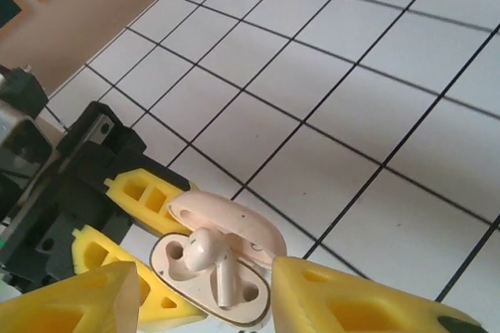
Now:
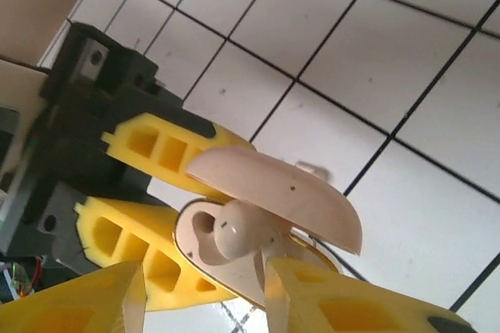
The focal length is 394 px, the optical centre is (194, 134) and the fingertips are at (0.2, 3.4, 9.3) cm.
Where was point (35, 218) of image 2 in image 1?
[35, 240]
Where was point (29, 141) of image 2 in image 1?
[41, 181]
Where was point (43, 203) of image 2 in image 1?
[44, 229]
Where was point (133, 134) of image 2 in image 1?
[128, 183]
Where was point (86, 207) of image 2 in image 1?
[82, 232]
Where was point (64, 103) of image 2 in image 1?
[75, 157]
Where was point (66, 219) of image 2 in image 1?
[63, 241]
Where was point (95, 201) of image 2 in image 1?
[91, 228]
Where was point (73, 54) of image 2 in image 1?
[88, 123]
